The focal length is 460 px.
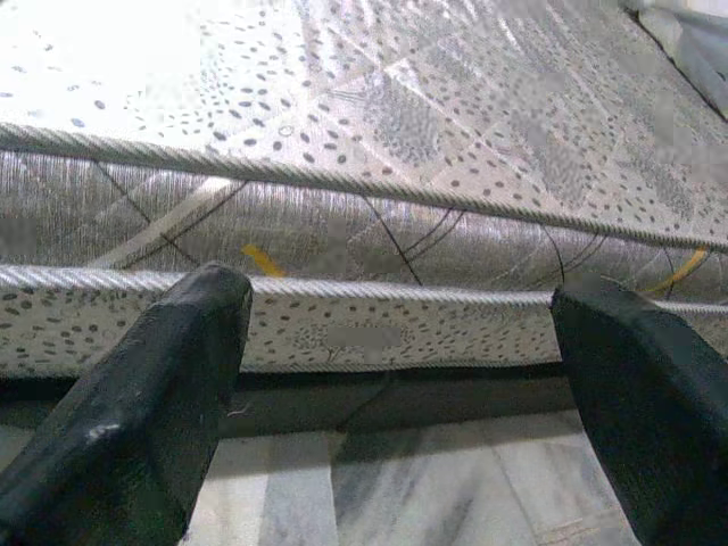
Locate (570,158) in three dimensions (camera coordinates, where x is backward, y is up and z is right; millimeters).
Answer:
(-424, 102, 188)

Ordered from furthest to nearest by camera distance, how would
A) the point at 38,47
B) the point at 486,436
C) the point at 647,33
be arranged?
the point at 647,33 → the point at 486,436 → the point at 38,47

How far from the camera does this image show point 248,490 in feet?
1.815

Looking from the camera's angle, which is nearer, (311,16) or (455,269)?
(455,269)

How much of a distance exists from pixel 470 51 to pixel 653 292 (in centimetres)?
29.9

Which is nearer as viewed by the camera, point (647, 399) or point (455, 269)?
point (647, 399)

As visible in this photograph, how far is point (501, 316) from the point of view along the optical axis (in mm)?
395

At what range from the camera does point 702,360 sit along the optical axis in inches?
2.54

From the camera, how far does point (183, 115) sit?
0.867 feet

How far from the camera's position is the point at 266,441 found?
0.591 metres

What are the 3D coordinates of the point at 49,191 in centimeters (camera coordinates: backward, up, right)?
(-22.4, 3.8, -15.5)

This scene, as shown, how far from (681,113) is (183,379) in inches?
31.09

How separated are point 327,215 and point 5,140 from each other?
0.161 m

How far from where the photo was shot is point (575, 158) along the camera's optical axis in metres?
0.428

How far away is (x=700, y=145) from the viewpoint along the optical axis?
1.969 ft

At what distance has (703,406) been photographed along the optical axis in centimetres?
5.9

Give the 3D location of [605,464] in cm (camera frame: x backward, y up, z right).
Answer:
(-8.1, -3.5, 4.2)

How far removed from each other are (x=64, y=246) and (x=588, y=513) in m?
0.803

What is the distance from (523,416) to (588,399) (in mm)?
761

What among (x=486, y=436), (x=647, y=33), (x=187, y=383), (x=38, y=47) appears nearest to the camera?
(x=187, y=383)

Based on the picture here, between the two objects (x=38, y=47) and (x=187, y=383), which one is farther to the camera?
(x=38, y=47)

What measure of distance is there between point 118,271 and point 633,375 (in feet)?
0.850

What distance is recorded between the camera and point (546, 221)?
0.350 m
